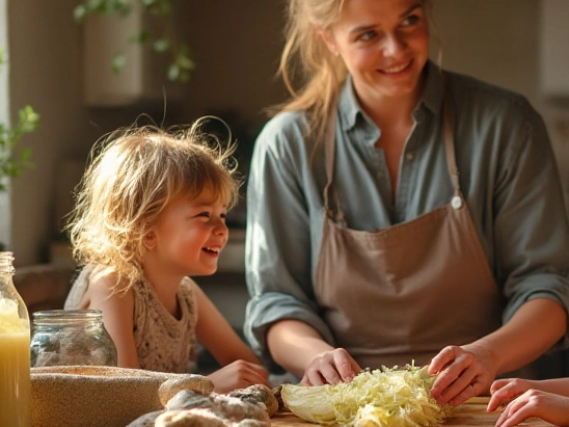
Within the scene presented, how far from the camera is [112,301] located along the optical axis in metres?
2.16

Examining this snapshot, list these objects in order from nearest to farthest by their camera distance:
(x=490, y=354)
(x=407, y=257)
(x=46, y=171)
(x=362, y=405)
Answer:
(x=362, y=405), (x=490, y=354), (x=407, y=257), (x=46, y=171)

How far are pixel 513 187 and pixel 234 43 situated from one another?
7.56 feet

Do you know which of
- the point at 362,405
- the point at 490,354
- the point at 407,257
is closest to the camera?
the point at 362,405

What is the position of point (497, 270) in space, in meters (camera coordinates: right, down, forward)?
(0.41, 0.11, 2.52)

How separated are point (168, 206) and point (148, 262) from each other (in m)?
0.11

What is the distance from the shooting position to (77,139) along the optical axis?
392 centimetres

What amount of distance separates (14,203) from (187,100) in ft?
4.29

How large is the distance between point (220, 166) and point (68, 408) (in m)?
0.71

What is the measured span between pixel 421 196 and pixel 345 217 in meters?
0.15

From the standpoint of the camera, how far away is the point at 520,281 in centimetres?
244

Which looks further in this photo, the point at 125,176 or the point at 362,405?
the point at 125,176

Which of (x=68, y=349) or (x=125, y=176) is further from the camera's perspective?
(x=125, y=176)

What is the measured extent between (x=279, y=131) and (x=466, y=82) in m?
0.38

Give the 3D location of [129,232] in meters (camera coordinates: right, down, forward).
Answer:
(-0.26, 0.03, 2.24)

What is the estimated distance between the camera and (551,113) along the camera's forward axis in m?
4.13

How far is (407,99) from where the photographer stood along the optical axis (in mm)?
2546

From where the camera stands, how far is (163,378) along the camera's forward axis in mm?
1709

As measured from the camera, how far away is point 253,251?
257cm

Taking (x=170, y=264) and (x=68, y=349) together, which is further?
(x=170, y=264)

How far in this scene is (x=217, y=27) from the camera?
4.63 metres

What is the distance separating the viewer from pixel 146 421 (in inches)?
61.4

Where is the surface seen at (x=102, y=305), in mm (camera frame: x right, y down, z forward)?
(-296, 151, 2156)
